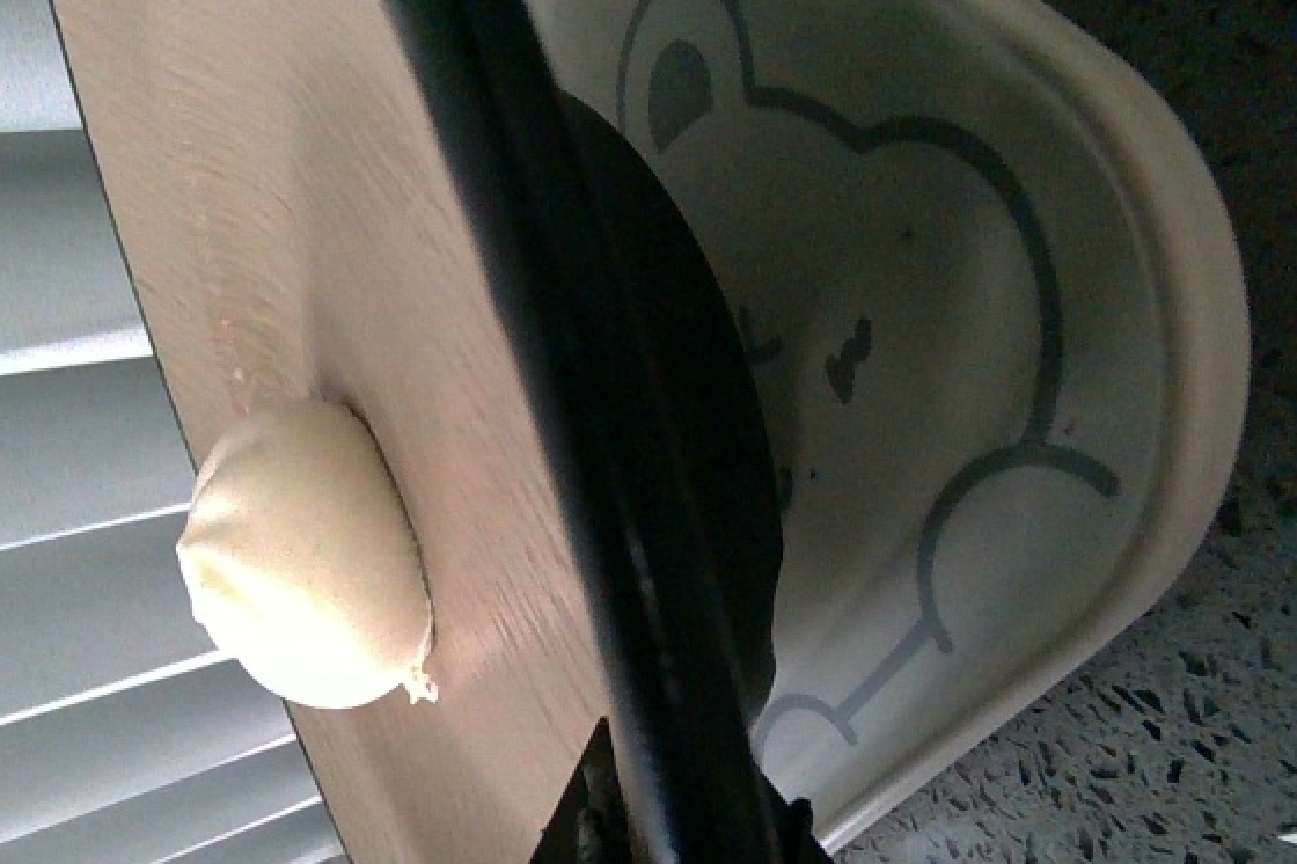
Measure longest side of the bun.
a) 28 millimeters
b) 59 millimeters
b

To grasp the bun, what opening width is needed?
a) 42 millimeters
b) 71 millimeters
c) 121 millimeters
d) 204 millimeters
a

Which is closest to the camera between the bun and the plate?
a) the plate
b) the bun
a

